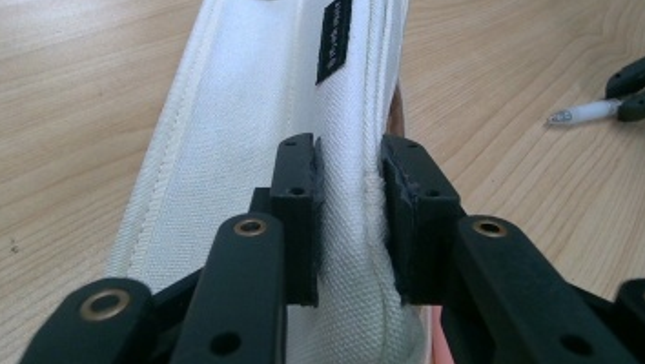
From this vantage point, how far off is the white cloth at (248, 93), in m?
Roughly 0.191 m.
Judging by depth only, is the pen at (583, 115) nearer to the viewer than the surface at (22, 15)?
No.
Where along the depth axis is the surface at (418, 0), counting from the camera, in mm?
Roughly 297 mm.
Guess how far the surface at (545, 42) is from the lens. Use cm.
Roughly 31.0 cm.
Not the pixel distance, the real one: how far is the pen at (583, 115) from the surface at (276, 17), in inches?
Roughly 8.4 in.
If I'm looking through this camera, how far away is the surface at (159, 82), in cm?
Roughly 19.7 cm.
